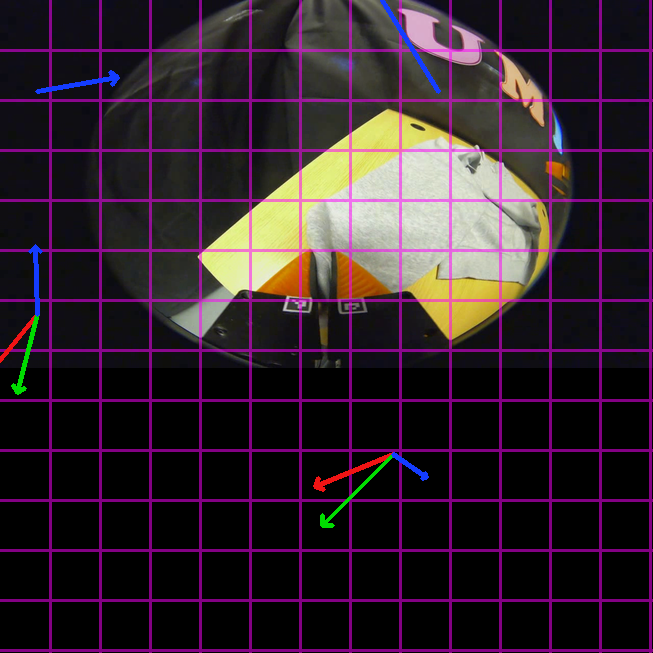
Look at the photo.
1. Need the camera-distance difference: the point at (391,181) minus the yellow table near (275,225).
Approximately 53 millimeters
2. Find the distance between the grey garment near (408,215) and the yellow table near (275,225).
Approximately 154 millimeters
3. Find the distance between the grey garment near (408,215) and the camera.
Approximately 176 millimeters
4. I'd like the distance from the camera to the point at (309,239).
Approximately 144 millimeters
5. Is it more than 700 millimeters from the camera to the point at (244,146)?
No
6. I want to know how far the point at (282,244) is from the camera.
Approximately 151 millimeters
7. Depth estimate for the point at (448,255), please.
Approximately 134 millimeters
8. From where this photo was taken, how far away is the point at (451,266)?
Approximately 125 millimeters
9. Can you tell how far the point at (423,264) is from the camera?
Approximately 129 millimeters
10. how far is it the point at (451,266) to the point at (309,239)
Approximately 168 millimeters
